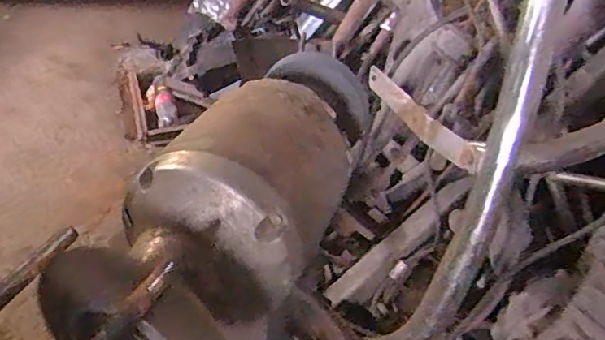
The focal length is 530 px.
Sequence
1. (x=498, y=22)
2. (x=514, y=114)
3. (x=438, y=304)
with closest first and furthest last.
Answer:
(x=514, y=114), (x=438, y=304), (x=498, y=22)

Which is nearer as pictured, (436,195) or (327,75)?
(327,75)

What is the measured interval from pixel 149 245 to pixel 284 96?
0.611 ft

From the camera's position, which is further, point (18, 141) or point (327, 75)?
point (18, 141)

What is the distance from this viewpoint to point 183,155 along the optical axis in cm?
40.5

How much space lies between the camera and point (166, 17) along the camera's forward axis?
198.1 cm

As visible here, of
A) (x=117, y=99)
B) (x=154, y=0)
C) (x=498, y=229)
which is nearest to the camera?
(x=498, y=229)

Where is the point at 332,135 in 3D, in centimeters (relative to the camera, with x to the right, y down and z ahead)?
(2.7, -3.2, 49.4)

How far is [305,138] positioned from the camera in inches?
18.07

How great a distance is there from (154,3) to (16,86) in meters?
0.71

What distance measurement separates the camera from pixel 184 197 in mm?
386

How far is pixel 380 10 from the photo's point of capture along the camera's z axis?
152.7cm

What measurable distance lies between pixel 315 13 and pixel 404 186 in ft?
2.17

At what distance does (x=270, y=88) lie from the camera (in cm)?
49.8

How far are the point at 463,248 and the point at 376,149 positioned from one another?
33.5 centimetres

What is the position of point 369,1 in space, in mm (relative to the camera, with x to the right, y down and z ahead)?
(177, -449, 1407)

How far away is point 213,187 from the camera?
38.2 centimetres

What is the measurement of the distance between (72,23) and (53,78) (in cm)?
46.7

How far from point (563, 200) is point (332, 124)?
0.71 metres

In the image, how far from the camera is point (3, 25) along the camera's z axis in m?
1.92

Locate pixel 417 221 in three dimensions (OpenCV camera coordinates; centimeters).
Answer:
(22.0, 9.9, 104.5)

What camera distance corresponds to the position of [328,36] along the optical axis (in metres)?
1.51

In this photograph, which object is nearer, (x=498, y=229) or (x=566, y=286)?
(x=566, y=286)
